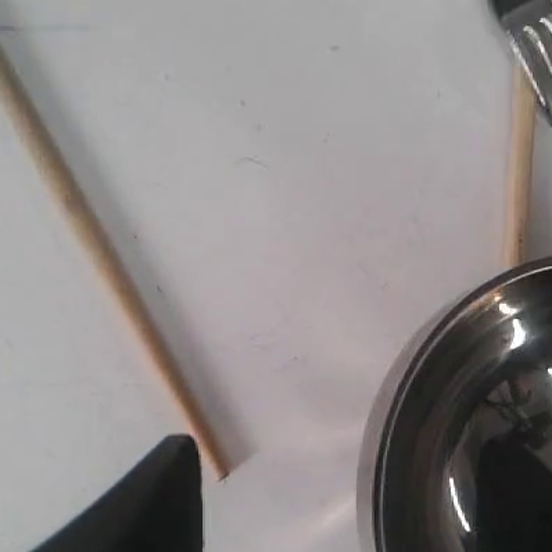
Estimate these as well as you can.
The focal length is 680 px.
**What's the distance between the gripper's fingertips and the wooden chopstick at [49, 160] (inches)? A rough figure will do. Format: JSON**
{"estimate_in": 6}

